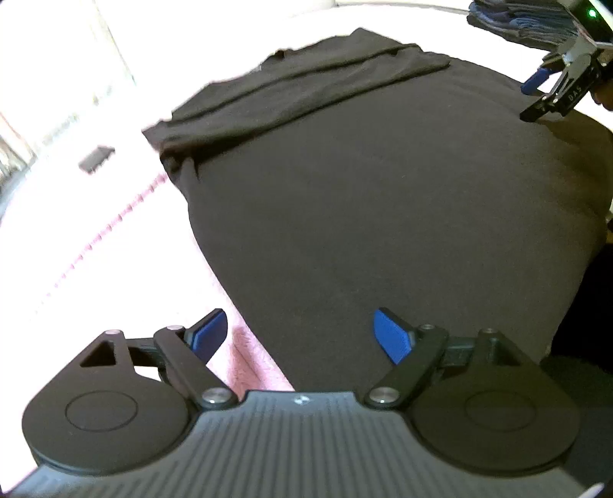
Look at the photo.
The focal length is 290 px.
<question>How far does point (104, 172) lie from the point of view of this shot?
Options: 41 cm | 58 cm</question>
<answer>41 cm</answer>
<question>Which of the two, point (189, 170) or point (208, 226), is further from the camera?
Options: point (208, 226) | point (189, 170)</question>
<answer>point (189, 170)</answer>
<question>Any idea how far point (189, 170) is from point (152, 106)?
Options: 97 cm | 405 cm | 47 cm | 198 cm</question>
<answer>47 cm</answer>
<question>Give an estimate of the distance between point (98, 252) and point (233, 28).
Options: 128 cm | 190 cm</question>
<answer>128 cm</answer>
